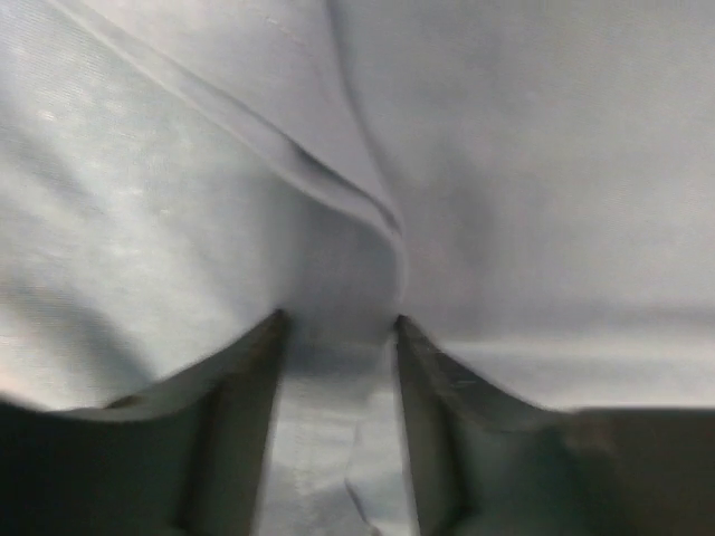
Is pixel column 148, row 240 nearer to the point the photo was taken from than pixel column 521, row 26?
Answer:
No.
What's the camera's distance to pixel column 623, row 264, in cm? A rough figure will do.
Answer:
Roughly 15 cm.
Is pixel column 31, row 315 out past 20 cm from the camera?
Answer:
No.
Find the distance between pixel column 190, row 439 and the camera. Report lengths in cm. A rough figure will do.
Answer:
It's 7 cm away.
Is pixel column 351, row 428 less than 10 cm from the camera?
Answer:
No.
